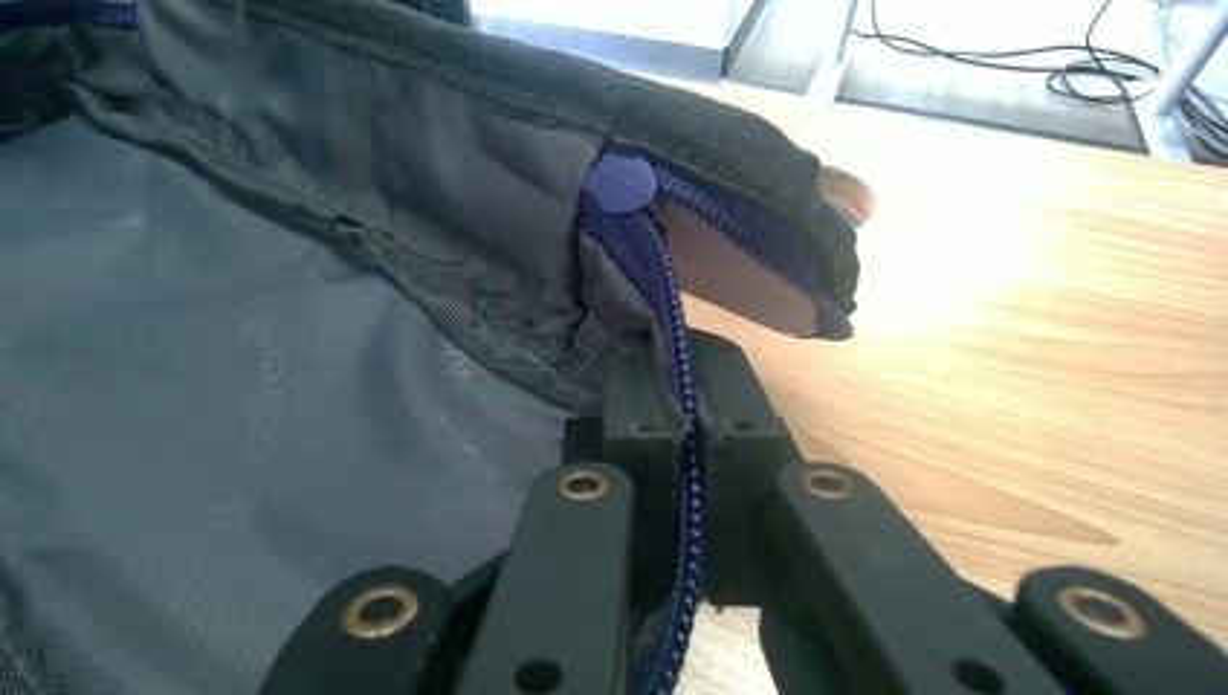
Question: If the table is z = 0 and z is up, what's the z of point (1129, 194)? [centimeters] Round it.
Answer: approximately 0 centimetres

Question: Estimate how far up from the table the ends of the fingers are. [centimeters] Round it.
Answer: approximately 8 centimetres

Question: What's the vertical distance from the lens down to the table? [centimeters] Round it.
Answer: approximately 17 centimetres

